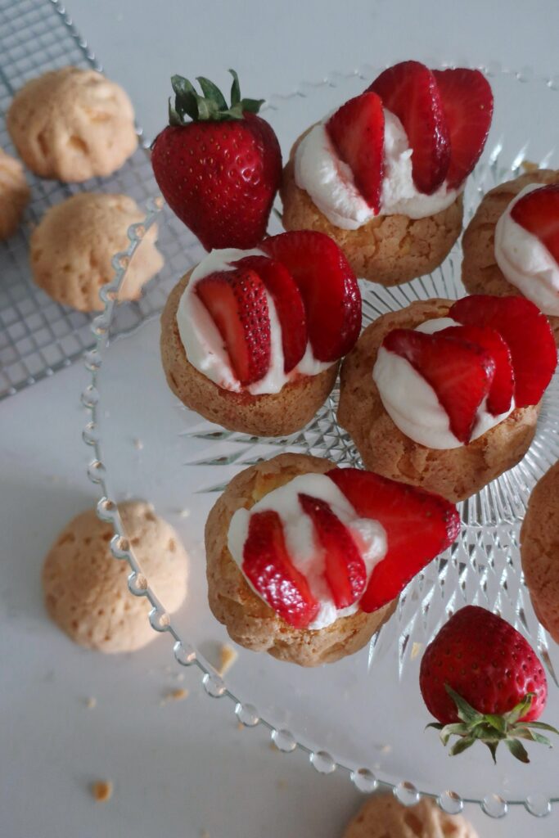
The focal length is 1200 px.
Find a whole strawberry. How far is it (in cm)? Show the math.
Location: (217, 165)
Endpoints: (197, 79), (241, 247)
Span in the image = √((241 - 197)² + (247 - 79)²) = 174 px
Real span ≈ 4.6 cm
Depth = focal length · real span / span in the image = 1200 · 4.6 / 174 = 31.7 cm
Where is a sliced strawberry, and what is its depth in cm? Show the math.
Location: (402, 527)
Endpoints: (378, 475), (413, 576)
Span in the image = √((413 - 378)² + (576 - 475)²) = 107 px
Real span ≈ 2.6 cm
Depth = focal length · real span / span in the image = 1200 · 2.6 / 107 = 29.2 cm
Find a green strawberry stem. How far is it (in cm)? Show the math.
Location: (208, 101)
Endpoints: (169, 101), (263, 103)
Span in the image = √((263 - 169)² + (103 - 101)²) = 94 px
Real span ≈ 2.4 cm
Depth = focal length · real span / span in the image = 1200 · 2.4 / 94 = 30.6 cm
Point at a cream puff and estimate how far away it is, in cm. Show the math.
Location: (316, 554)
Endpoints: (208, 592), (454, 509)
Span in the image = √((454 - 208)² + (592 - 509)²) = 260 px
Real span ≈ 6.4 cm
Depth = focal length · real span / span in the image = 1200 · 6.4 / 260 = 29.5 cm
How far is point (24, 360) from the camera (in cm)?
38.4
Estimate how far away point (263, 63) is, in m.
0.42
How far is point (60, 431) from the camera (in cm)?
38.3
